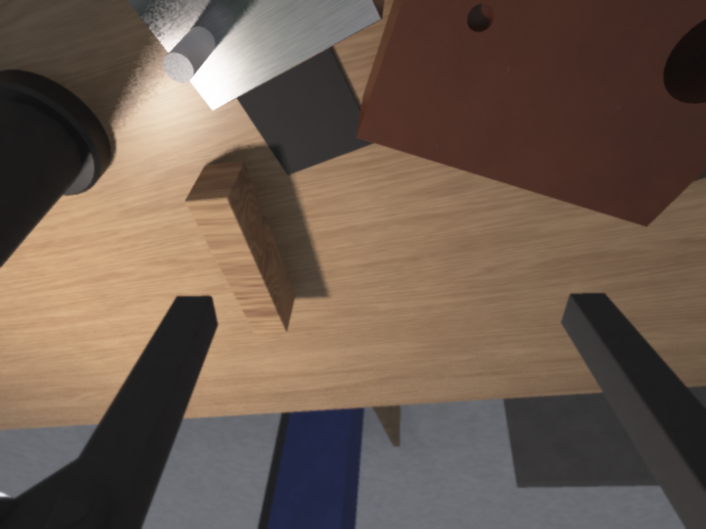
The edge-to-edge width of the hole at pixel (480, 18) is 1.2 cm.
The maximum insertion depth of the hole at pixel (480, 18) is 0.6 cm.
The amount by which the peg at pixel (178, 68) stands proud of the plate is 3.3 cm.
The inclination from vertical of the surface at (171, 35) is 90 degrees.
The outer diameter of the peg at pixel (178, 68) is 1.4 cm.
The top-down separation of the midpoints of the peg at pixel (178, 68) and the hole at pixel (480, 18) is 13.6 cm.
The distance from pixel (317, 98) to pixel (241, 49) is 7.1 cm.
